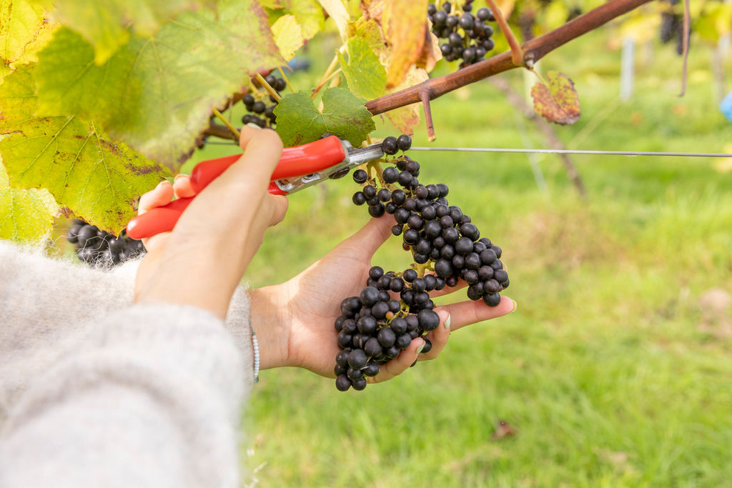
**how far away is the bunch of black grapes seen at (430, 249) from the red shear handle seen at (169, 216)
A: 38.6 cm
B: 79.9 cm
C: 18.6 cm**
C

**For this image, determine the depth of the bunch of black grapes seen at (430, 249).
A: 93.2 cm
B: 57.9 cm**
B

**How far off is the pruning shears seen at (282, 177) from the beaded bracelet seen at (255, 354)?
A: 18.1 cm
B: 9.1 cm**
A

